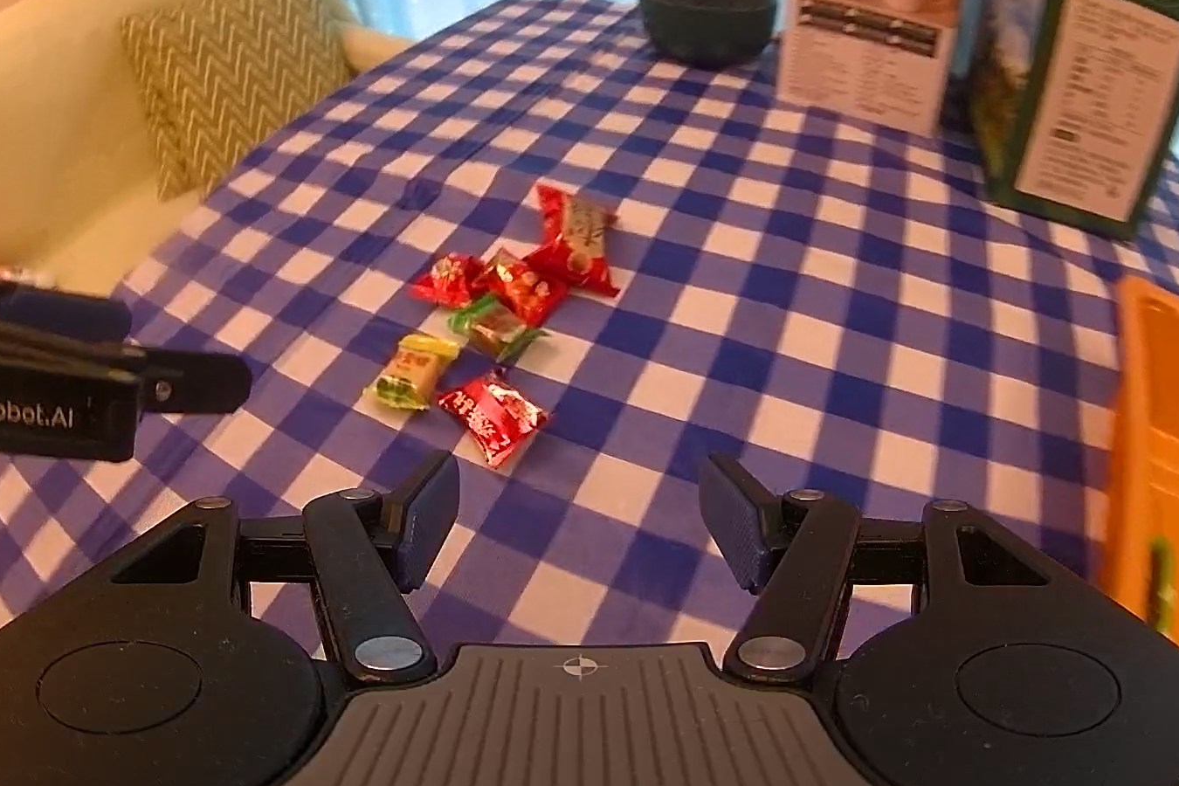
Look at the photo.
The red snack packet located at (500, 419) has a width of 1 inch.
The camera is separated from the green box located at (1092, 24) by 11 inches.
In camera coordinates, the red snack packet located at (500, 419) has a depth of 11 inches.
